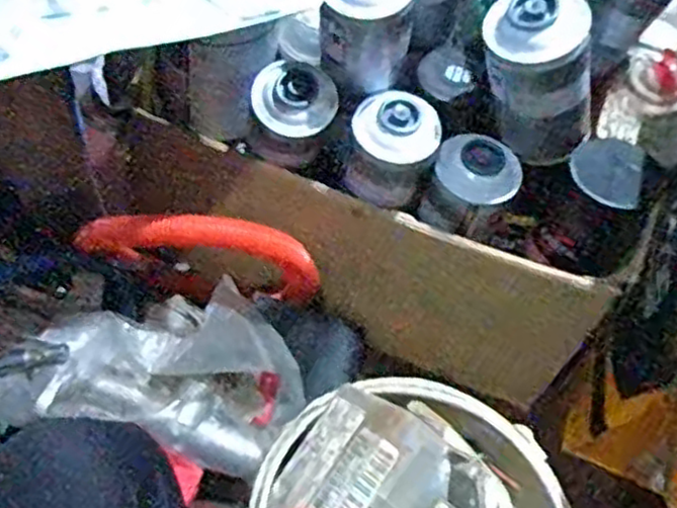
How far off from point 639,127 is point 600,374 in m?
0.19

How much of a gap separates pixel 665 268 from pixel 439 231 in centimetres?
15.8

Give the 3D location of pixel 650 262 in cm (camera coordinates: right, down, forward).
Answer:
(22.2, 0.4, 55.9)

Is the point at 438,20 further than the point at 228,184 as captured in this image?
No

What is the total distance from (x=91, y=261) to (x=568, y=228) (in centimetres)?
36.7

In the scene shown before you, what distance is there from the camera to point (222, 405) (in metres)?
0.57

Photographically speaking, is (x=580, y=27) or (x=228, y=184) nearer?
(x=580, y=27)

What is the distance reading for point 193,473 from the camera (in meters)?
0.58

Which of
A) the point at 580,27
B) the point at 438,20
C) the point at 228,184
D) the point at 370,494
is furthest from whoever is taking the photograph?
the point at 228,184

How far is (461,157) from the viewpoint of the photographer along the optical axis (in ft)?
1.78

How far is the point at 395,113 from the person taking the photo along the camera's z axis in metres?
0.51

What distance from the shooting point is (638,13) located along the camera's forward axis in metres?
0.55

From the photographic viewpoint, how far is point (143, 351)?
53.8cm

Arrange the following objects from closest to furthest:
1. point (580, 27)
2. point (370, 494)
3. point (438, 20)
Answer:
1. point (370, 494)
2. point (580, 27)
3. point (438, 20)

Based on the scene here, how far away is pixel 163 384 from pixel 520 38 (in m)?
0.37

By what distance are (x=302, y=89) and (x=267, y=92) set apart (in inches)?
0.99

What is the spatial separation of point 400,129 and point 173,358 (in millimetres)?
234

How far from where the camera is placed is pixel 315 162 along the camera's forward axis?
21.95 inches

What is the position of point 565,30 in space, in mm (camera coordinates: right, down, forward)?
(138, -139, 454)

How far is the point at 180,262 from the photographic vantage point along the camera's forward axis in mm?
613

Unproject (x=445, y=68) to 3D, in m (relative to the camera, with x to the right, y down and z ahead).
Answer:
(0.081, -0.143, 0.556)

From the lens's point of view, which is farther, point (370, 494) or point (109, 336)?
point (109, 336)

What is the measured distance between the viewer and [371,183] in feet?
1.83
